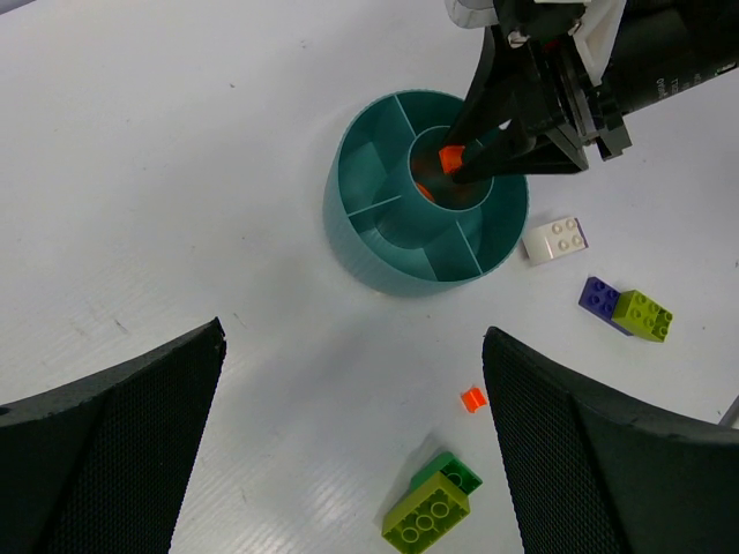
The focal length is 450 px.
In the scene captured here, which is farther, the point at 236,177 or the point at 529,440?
the point at 236,177

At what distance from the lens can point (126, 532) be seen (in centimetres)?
9.2

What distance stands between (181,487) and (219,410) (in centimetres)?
24.1

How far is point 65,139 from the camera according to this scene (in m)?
0.358

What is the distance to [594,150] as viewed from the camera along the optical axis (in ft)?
1.595

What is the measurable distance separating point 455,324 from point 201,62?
0.326 metres

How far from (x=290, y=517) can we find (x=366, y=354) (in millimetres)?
138

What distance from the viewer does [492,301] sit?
42.0cm

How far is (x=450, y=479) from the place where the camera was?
1.154ft

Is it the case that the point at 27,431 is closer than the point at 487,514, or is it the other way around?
the point at 27,431

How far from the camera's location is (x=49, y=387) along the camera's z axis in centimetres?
32.2

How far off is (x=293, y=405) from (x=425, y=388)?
0.112 metres

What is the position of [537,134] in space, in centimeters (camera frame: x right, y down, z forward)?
(7.1, -6.1, 18.9)

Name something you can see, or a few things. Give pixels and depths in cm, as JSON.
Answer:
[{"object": "lime-green lego", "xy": [424, 517], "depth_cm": 33.8}, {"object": "dark green lego", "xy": [458, 469], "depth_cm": 34.7}]

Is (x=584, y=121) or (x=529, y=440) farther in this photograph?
(x=584, y=121)

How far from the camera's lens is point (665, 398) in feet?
1.462

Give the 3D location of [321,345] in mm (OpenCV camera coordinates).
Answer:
(-38, 54, 375)

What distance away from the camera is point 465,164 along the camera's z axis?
27.7cm
